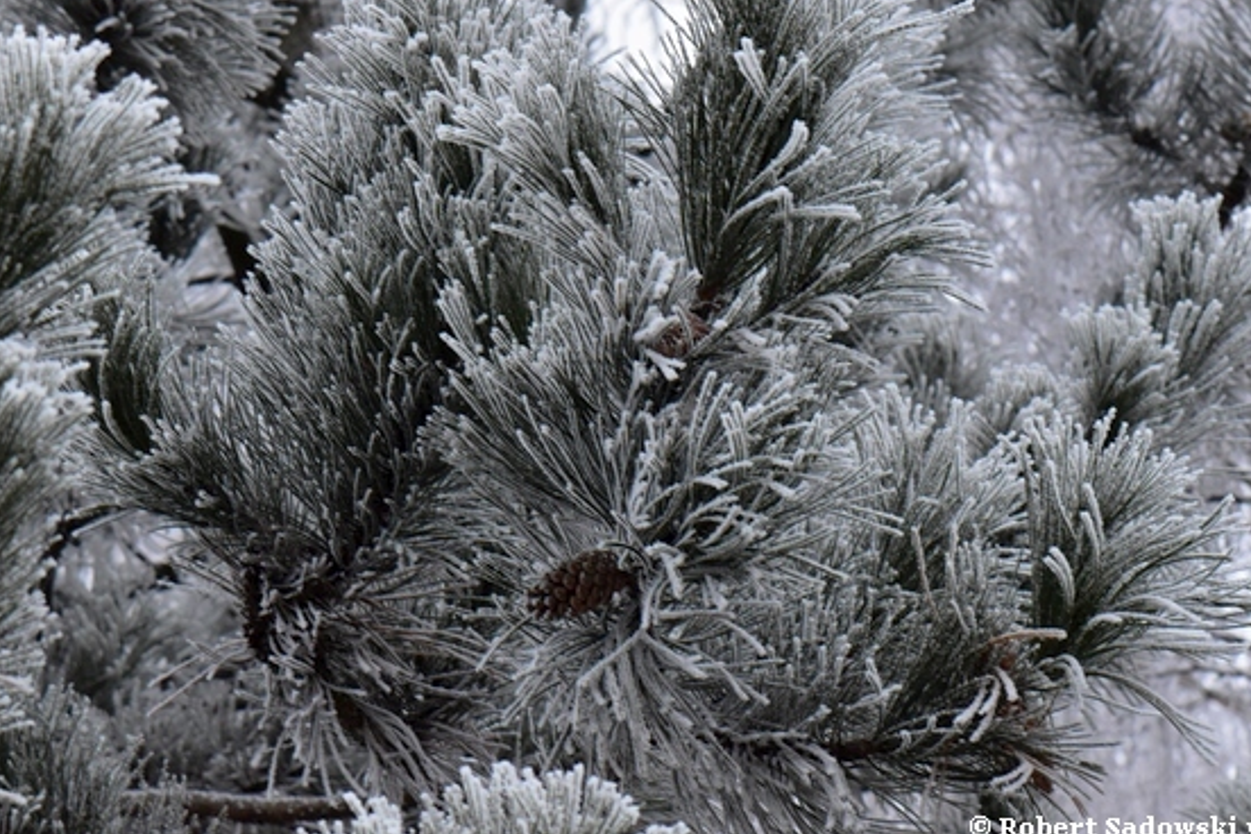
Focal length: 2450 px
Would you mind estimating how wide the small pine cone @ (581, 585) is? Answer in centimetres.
2.6 cm
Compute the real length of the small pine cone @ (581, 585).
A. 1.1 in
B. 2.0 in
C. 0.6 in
B
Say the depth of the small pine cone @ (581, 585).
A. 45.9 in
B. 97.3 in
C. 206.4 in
A
